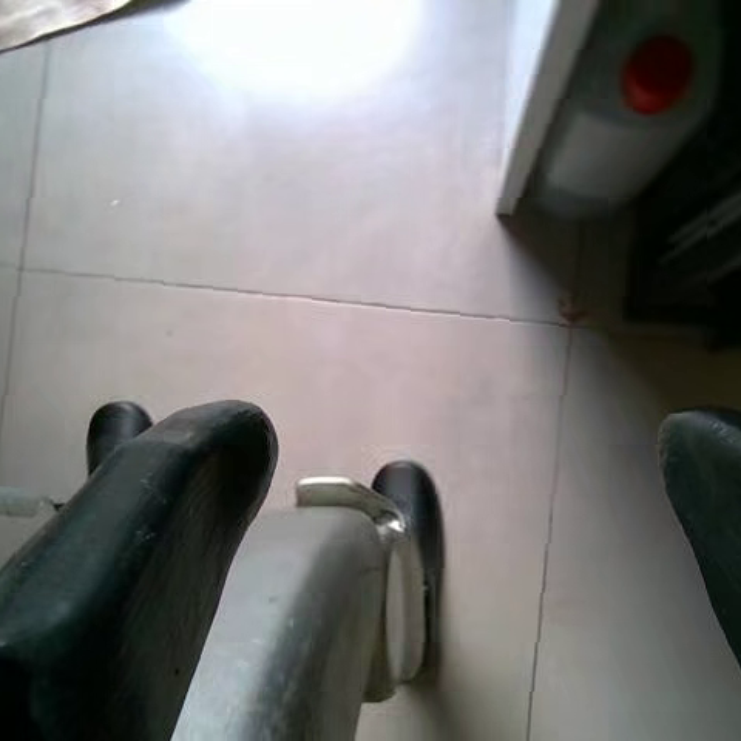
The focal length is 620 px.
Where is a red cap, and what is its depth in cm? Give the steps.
Position in the image: (633, 93)
Endpoints: (656, 36), (656, 113)
Size in the image = 113 - 36 = 77 px
Actual size: about 4.4 cm
Distance from the camera = focal length * actual size / size in the image = 620 * 4.4 / 77 = 35.4 cm
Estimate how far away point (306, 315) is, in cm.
64.6
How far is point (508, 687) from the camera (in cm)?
60.6
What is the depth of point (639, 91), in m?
0.38
